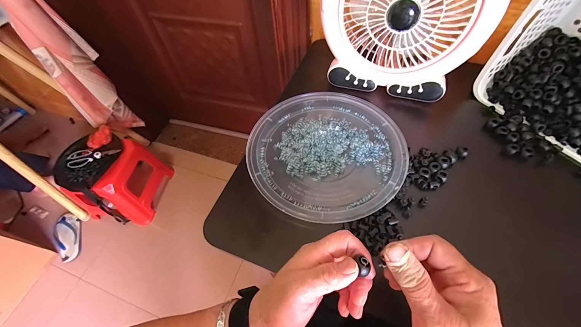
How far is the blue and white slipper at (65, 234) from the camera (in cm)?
114.7
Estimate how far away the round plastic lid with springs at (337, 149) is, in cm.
39.8
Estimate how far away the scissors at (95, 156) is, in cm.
103.1
